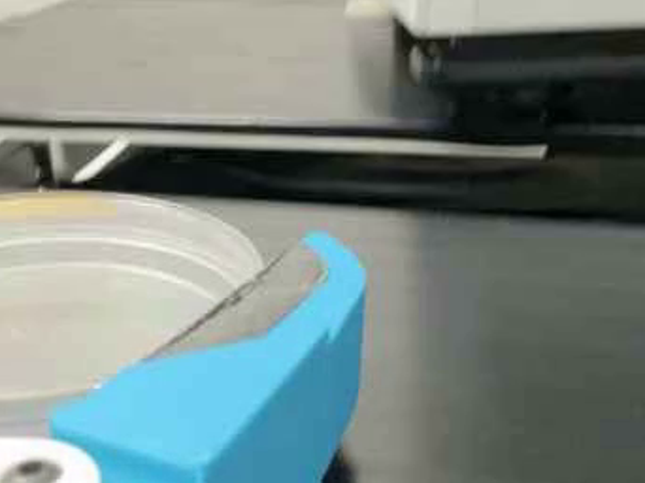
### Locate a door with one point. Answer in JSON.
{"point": null}

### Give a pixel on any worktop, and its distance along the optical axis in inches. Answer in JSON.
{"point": [598, 425], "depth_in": 7.1}

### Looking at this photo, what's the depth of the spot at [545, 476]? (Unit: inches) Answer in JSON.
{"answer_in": 6.5}

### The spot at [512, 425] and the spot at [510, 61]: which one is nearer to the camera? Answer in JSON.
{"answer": "spot at [512, 425]"}

